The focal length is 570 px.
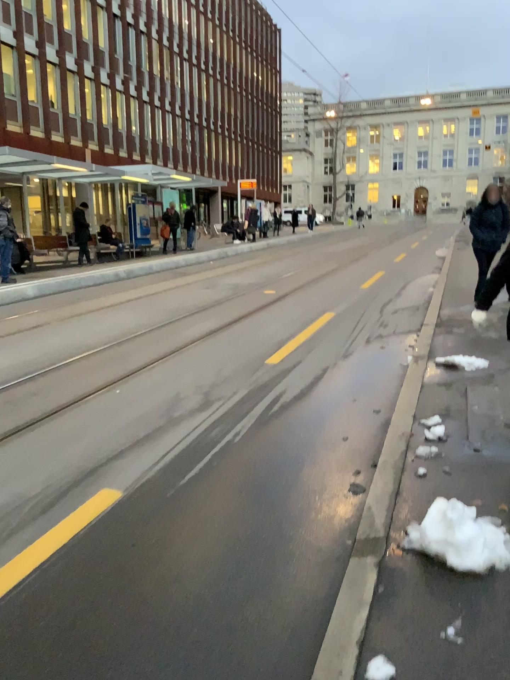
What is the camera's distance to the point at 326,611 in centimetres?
219

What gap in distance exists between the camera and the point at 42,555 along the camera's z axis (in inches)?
103

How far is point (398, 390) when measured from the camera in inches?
188

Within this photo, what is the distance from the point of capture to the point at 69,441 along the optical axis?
4.03 m

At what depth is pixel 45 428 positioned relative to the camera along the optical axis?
4.33 m

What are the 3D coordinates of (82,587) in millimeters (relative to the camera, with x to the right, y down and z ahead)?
(-728, 1080, 2400)

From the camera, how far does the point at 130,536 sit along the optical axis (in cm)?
277

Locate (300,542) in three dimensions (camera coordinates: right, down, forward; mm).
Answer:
(218, 989, 2670)

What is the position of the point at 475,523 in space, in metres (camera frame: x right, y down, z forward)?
(0.94, 0.81, 2.40)

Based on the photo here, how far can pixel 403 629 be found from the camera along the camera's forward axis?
1973mm

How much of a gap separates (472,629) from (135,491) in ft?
6.33

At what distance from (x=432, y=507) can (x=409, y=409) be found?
1743 millimetres

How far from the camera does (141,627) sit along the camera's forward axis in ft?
7.06

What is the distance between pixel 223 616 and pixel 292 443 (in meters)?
1.71

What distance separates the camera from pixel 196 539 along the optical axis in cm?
273

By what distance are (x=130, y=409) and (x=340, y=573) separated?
276 centimetres

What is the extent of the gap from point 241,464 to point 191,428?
80cm
